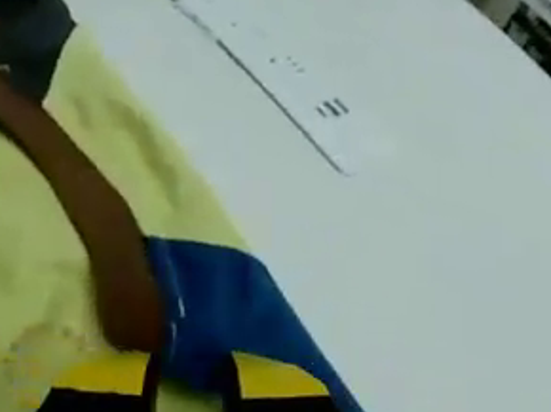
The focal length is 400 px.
(1) the depth at the spot at pixel <361, 56> in centimeters?
Solution: 30 cm
(2) Say the depth of the spot at pixel <152, 143>. Measure in centimeters.
Solution: 15 cm
(3) The spot at pixel <63, 357> and the spot at pixel <293, 31>: which is further from the camera?
Solution: the spot at pixel <293, 31>
(4) camera-to-spot at pixel <84, 255> minus camera-to-spot at pixel <18, 348> in centimeters?
Solution: 3 cm
(5) What's the straight distance from the spot at pixel <63, 357> over to the spot at pixel <361, 56> in centimeters?
Solution: 29 cm
(6) Please tell me the depth of the spot at pixel <354, 44> as seen from the camera. Measure in centimeters.
Solution: 31 cm
(7) For the log: distance between the spot at pixel <354, 44> and the spot at pixel <293, 31> in centimeters?
Solution: 6 cm
